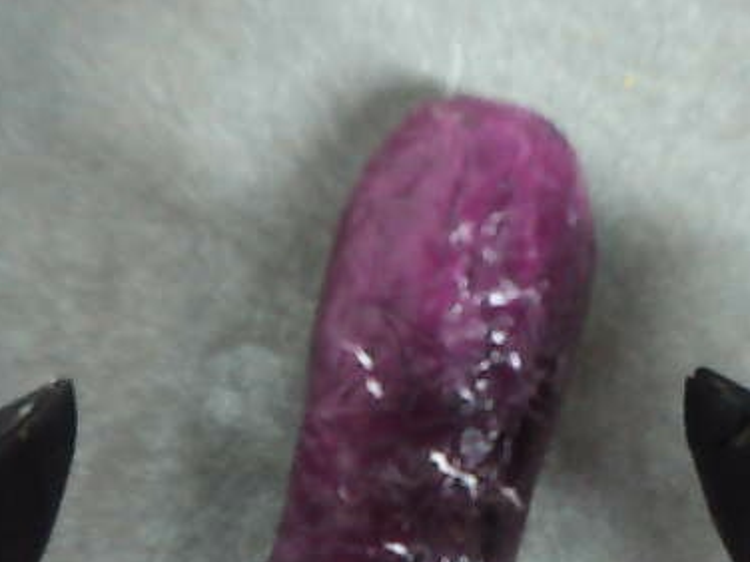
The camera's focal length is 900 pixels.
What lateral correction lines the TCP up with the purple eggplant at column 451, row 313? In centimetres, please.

Estimate: 1.0 cm right.

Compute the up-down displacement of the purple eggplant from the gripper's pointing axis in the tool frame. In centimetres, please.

Jog 1.5 cm up.

